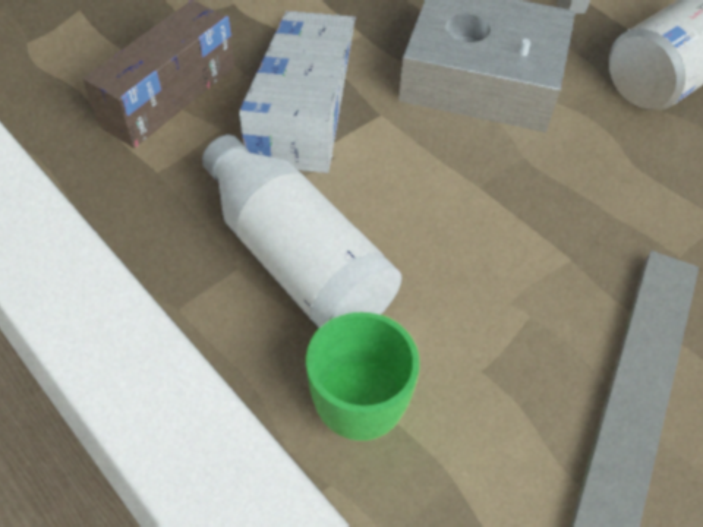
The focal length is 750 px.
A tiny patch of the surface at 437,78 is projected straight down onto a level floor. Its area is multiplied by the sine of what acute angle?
Roughly 0°
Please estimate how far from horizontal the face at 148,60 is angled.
Roughly 0°
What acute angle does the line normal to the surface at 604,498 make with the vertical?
Roughly 0°
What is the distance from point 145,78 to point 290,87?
Roughly 10 cm
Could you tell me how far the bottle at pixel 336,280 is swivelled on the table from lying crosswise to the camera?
Roughly 51°
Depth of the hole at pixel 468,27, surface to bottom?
Roughly 2 cm
